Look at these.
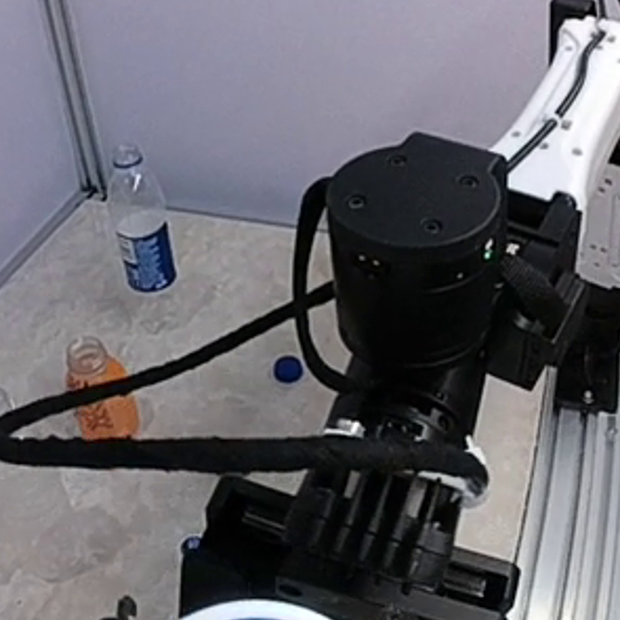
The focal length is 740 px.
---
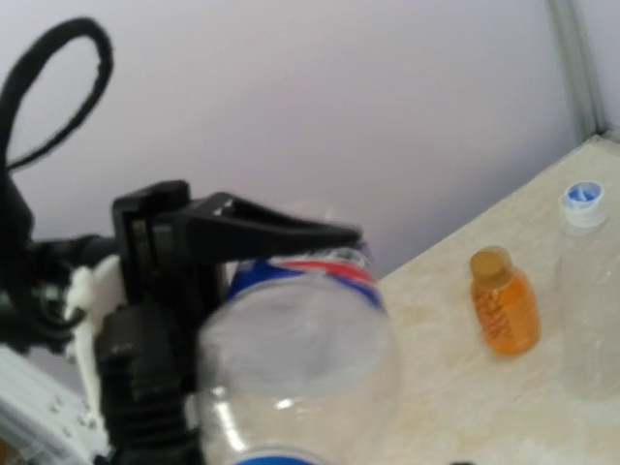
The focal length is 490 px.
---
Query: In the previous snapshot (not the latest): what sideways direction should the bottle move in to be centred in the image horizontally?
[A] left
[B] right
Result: B
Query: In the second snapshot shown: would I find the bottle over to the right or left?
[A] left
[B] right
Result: B
